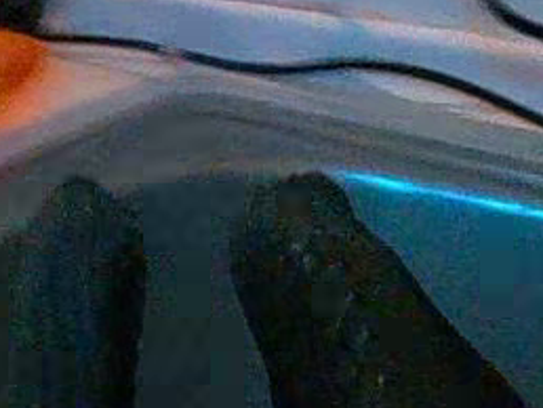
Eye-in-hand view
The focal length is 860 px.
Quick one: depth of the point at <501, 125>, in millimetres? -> 386 millimetres
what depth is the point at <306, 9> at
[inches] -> 17.1 inches
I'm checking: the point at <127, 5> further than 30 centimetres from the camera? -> yep
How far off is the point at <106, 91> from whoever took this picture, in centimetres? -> 39.5 centimetres
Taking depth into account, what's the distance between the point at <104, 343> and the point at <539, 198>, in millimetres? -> 276 millimetres
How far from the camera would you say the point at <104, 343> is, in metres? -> 0.073 metres
